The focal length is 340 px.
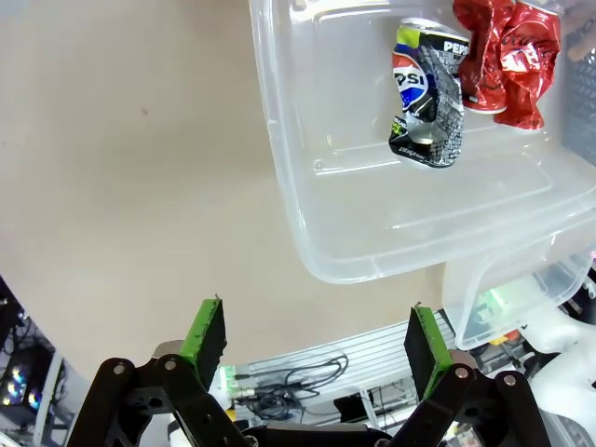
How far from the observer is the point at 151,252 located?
1.301 ft

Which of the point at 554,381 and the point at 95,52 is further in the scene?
the point at 554,381

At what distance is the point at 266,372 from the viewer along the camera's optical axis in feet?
2.578

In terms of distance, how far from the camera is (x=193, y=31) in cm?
27.5

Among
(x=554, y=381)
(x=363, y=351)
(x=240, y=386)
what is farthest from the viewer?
(x=363, y=351)

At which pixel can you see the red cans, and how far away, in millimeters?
(507, 55), 206 millimeters

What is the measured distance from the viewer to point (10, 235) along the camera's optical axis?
33.6cm

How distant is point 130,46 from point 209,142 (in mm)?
134

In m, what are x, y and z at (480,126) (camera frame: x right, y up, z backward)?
(0.231, 0.130, -0.374)

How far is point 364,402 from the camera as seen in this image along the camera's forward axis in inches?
36.69

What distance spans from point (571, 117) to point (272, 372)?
2.732ft

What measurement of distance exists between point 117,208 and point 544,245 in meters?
0.734

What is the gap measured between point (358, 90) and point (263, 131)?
0.357ft

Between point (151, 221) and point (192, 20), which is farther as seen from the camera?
point (151, 221)

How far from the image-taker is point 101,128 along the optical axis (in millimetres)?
305

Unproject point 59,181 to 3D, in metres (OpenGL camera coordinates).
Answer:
(-0.277, 0.055, -0.321)

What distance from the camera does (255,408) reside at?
84.3 centimetres

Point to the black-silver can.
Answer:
(425, 92)

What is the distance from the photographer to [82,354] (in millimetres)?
472
